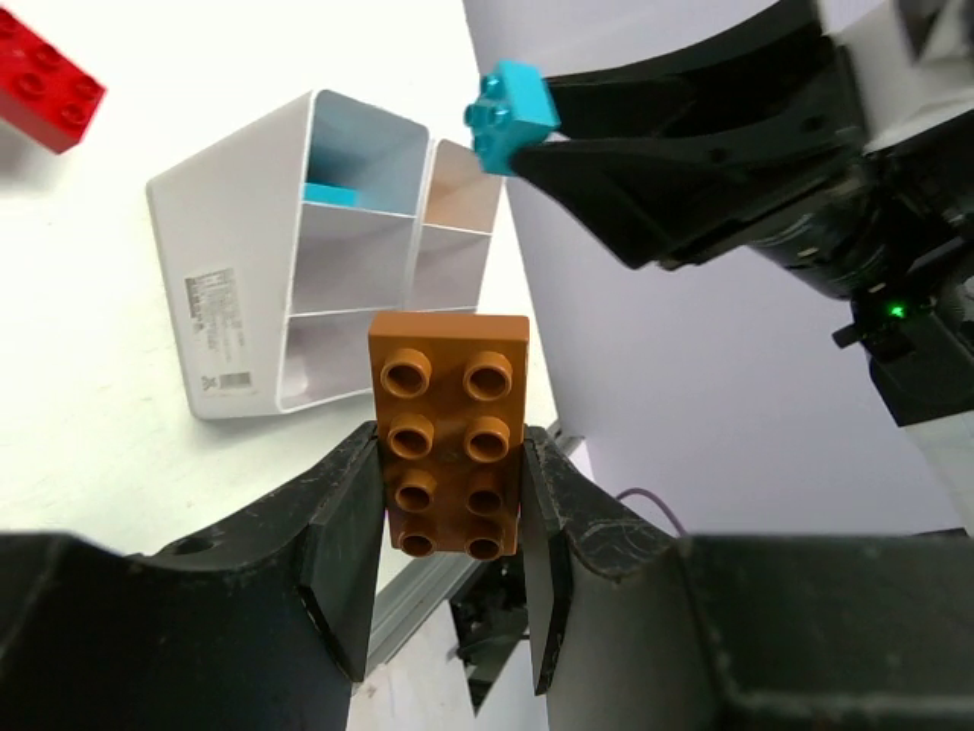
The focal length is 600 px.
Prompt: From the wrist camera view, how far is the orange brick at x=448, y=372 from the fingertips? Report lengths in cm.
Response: 3.5 centimeters

